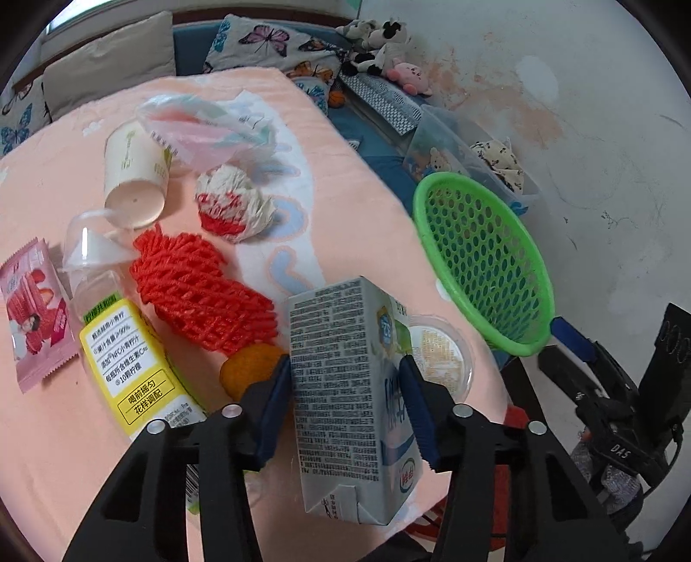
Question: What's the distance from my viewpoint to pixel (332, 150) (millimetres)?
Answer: approximately 283 mm

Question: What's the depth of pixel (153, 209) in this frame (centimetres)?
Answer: approximately 16.1 cm

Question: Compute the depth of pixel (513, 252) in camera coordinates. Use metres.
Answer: approximately 0.385 m

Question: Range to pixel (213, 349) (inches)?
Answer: approximately 5.6 in

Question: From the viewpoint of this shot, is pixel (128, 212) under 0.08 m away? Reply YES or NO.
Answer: NO

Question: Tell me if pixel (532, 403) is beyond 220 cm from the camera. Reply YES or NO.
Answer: NO

